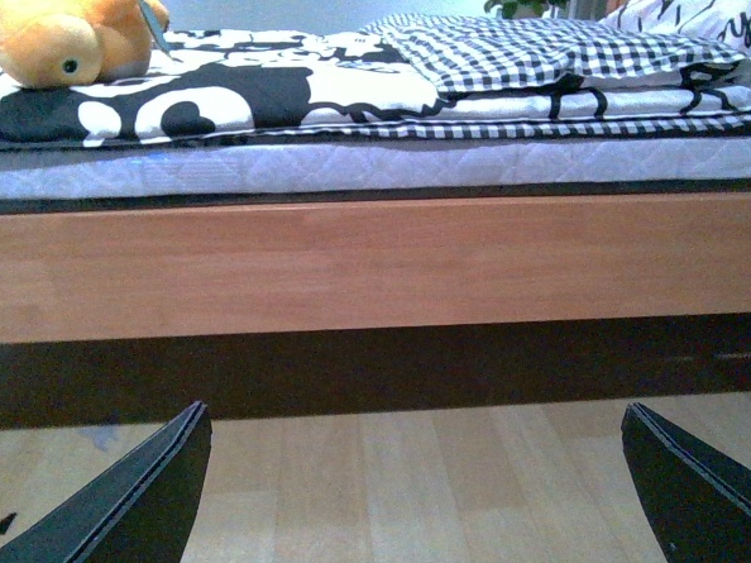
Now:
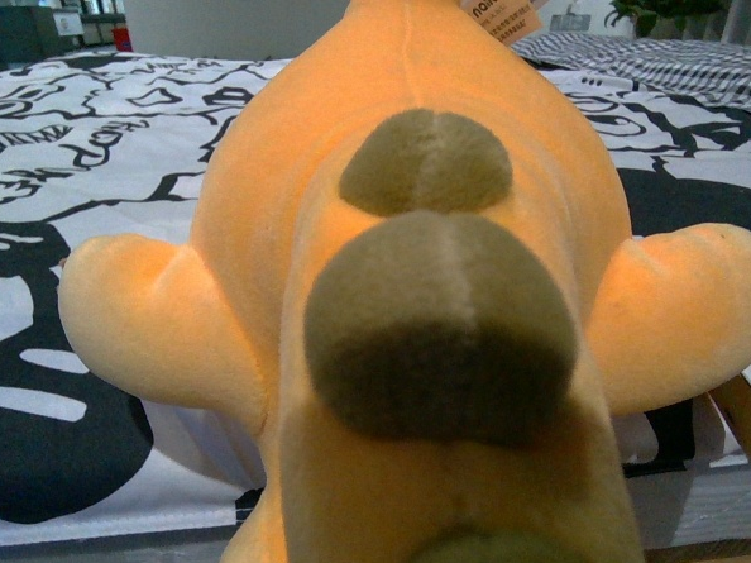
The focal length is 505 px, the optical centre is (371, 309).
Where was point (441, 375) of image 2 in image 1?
moved
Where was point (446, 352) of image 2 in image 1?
moved
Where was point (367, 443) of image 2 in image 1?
moved
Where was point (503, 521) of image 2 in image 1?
on the gripper
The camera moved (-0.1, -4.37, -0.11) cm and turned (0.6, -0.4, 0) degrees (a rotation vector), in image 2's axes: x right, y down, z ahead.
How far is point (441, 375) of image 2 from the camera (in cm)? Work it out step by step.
In image 1: it moved, so can't triangulate
Depth ≈ 5.1 cm
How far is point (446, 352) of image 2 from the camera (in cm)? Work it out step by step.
In image 1: it moved, so can't triangulate
Depth ≈ 5.0 cm
